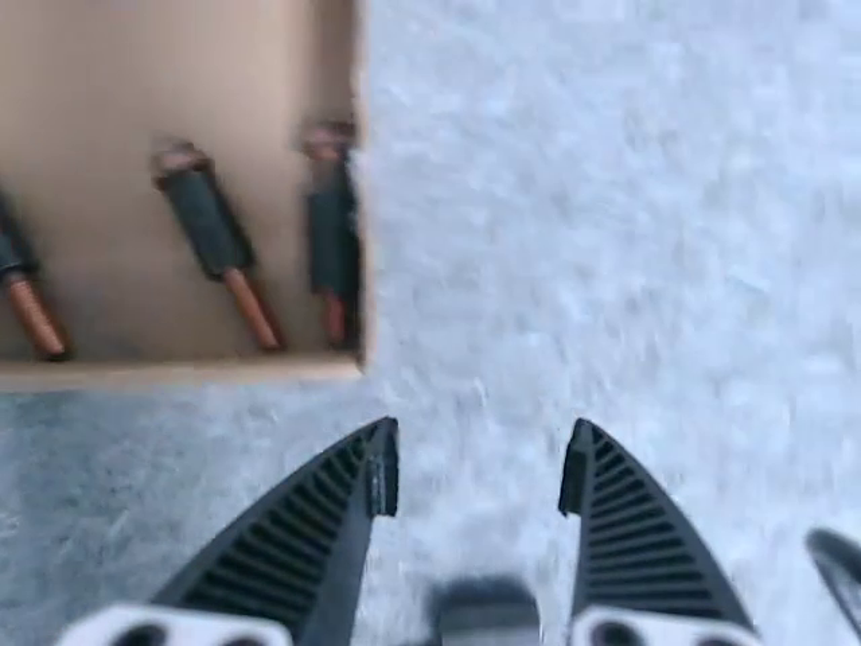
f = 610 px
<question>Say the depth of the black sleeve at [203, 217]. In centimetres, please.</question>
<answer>20 centimetres</answer>
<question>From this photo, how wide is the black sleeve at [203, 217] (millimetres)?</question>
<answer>17 millimetres</answer>
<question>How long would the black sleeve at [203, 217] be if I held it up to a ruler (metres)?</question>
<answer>0.03 metres</answer>
